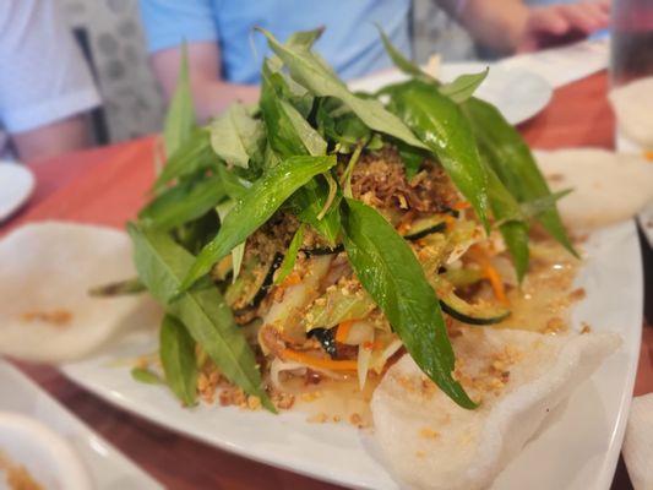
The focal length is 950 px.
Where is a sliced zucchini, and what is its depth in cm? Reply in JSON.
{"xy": [468, 308], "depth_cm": 46.1}
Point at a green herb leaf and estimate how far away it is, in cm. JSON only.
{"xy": [401, 293], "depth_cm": 41.8}
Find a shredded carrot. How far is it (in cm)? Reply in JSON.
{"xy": [320, 361], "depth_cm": 46.3}
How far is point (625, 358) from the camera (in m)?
0.43
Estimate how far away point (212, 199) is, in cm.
51.1
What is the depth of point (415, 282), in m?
0.42
